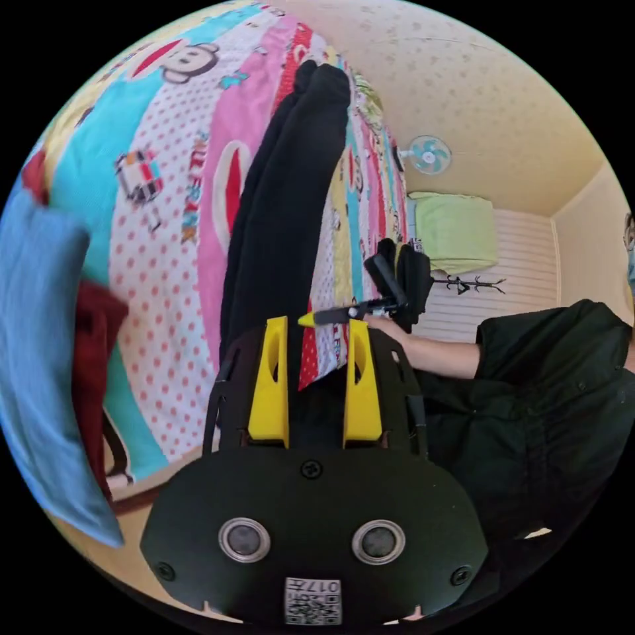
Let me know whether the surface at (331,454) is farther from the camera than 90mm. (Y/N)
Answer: N.
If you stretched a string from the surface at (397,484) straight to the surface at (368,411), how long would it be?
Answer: About 32mm.
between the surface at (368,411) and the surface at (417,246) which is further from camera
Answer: The surface at (417,246).
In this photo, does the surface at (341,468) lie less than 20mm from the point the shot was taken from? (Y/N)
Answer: N.
